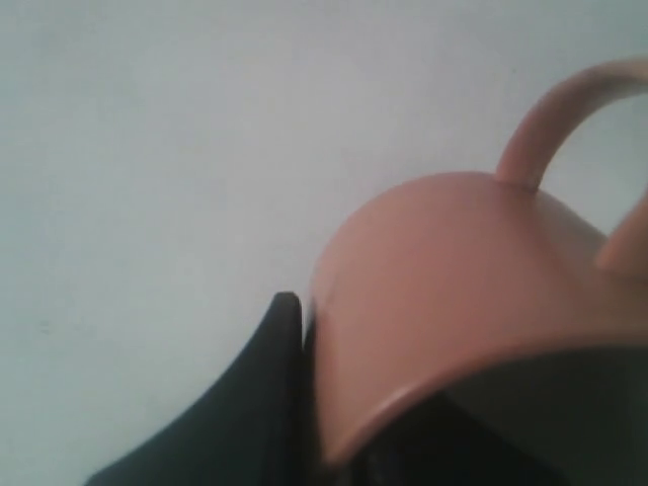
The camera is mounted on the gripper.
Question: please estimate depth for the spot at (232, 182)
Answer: 6.5 inches

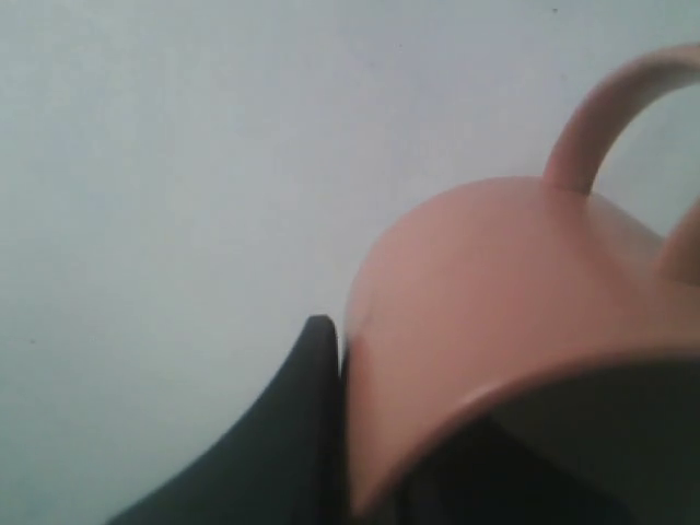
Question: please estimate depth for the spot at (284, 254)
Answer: 7.1 inches

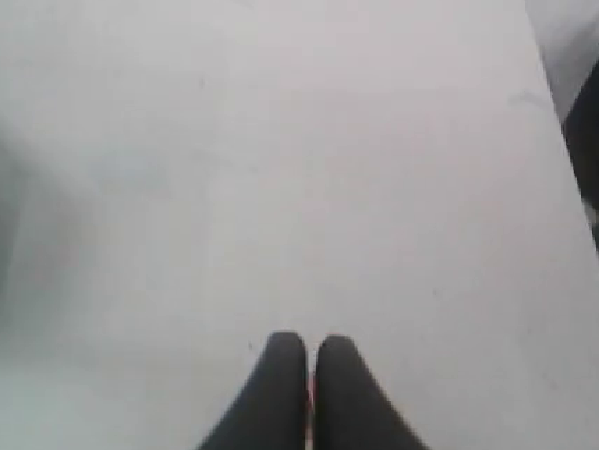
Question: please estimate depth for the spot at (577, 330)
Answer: 16.6 inches

